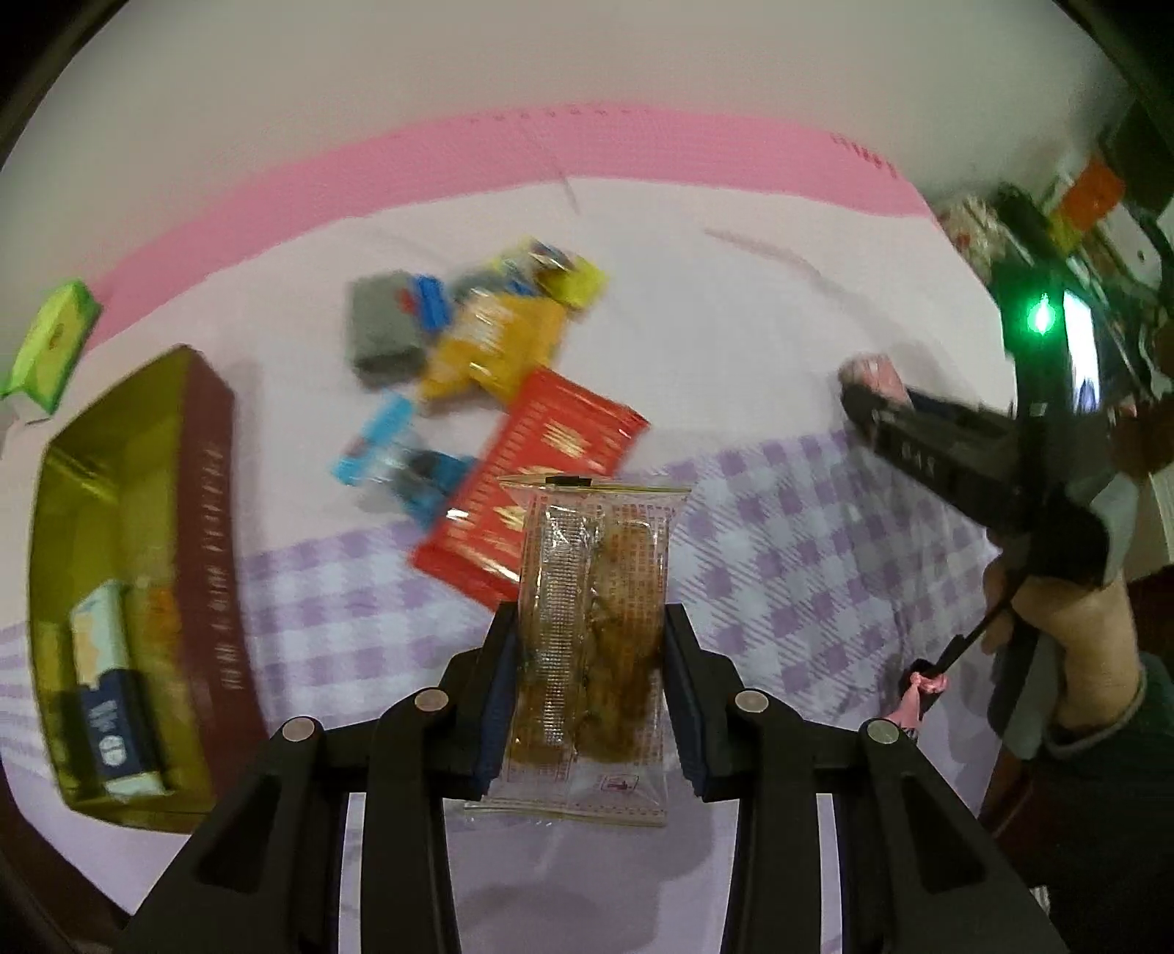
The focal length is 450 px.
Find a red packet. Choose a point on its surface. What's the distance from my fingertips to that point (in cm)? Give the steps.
Where the fingertips would meet: at (587, 613), depth ≈ 13.1 cm
Red packet: at (560, 428), depth ≈ 19.5 cm
Ahead = object depth - fingertip depth = 19.5 - 13.1 = 6.4 cm
Right of the fingertips ≈ -1.2 cm
Down from the fingertips ≈ -6.4 cm
Total distance = sqrt(ahead^2 + right^2 + down^2) = sqrt(6.4^2 + (-1.2)^2 + (-6.4)^2) = 9.1 cm
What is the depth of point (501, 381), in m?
0.197
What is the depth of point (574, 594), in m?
0.111
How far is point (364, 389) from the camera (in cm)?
21.1
